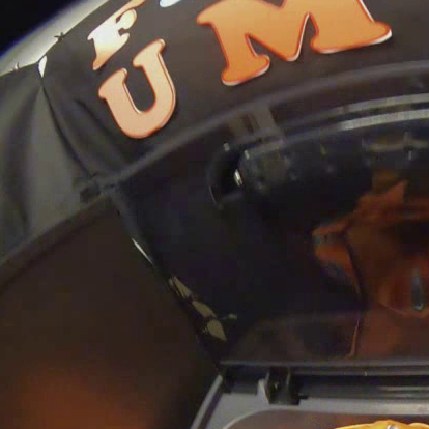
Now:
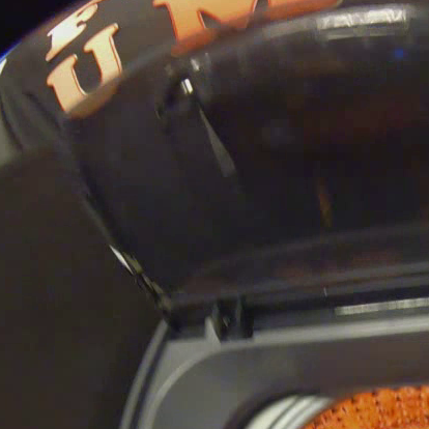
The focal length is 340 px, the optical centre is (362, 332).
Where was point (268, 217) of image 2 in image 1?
[321, 293]
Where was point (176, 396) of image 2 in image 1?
out of view
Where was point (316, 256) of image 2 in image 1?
[362, 331]
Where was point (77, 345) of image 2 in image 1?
[137, 387]
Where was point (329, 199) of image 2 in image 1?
[376, 283]
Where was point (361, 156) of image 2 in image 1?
[407, 247]
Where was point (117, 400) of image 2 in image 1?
out of view
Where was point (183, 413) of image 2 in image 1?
out of view
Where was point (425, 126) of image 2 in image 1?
out of view
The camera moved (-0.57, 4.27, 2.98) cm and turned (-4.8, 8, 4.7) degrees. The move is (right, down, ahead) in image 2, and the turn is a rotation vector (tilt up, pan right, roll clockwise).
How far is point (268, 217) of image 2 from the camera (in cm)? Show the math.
Match in image 1: (321, 293)
Lens distortion: too large to triangulate
Depth by eye ≈ 22.7 cm
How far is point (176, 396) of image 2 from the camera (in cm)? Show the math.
Match in image 1: out of view, so can't triangulate
Depth by eye ≈ 21.5 cm
